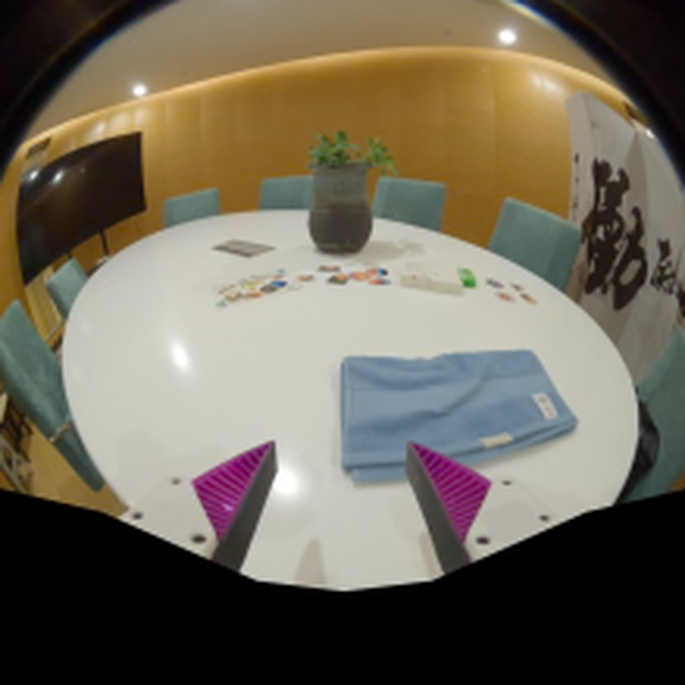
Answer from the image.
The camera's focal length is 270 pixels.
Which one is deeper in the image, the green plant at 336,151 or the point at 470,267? The point at 470,267.
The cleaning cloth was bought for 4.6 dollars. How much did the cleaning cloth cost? The cleaning cloth cost 4.6 dollars.
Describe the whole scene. A large white table stands in a room with wood-toned walls, surrounded by teal chairs. On it are a potted plant, a folded blue cloth and a scattering of small colourful items. A dark screen is on the left and a panel with large black calligraphy is on the right.
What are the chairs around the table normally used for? They are used for people to sit on.
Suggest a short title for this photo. Meeting room with a white table
